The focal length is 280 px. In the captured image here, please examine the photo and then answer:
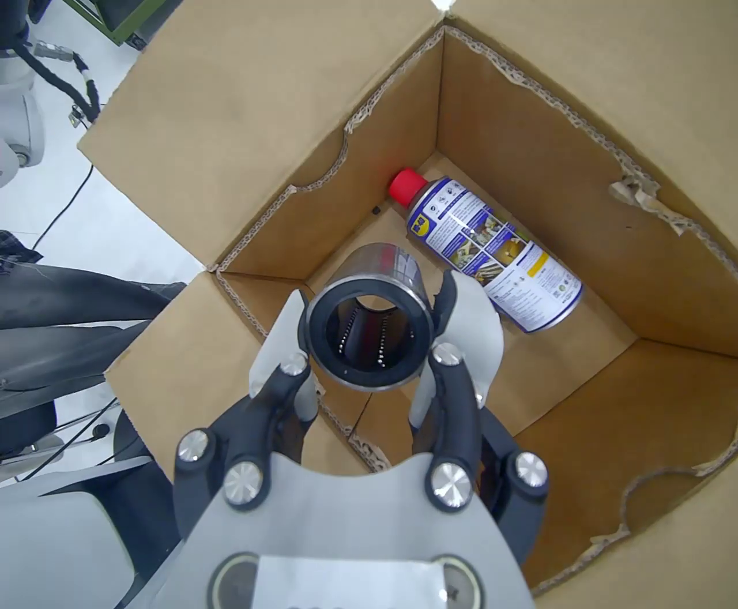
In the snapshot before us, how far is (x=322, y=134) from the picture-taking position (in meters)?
0.172

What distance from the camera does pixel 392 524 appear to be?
53 mm

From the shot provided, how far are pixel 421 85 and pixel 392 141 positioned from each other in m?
0.044

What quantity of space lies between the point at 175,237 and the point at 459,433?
0.210 m

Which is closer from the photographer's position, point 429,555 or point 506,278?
point 429,555

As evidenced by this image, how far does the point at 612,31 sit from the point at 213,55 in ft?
0.759

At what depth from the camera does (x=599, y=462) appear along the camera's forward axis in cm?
19.0

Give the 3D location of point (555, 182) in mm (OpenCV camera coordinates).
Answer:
(147, -82, 196)

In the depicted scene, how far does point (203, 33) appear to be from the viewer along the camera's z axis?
0.153 meters

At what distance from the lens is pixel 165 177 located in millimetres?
178

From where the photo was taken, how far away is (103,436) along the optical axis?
101.2 cm

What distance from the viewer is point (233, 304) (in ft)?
0.629

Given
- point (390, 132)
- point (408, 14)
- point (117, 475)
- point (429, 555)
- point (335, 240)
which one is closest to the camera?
point (429, 555)

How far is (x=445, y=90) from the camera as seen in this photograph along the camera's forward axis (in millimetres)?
210

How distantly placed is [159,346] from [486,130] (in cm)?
29.9

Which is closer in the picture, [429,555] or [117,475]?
[429,555]

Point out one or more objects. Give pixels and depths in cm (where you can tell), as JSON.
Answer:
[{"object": "open cardboard box", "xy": [535, 138], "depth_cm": 17.9}, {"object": "spray can", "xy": [486, 248], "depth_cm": 23.6}, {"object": "metal cylinder", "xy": [370, 324]}]

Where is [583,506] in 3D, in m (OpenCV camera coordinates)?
(0.155, 0.147, 0.171)
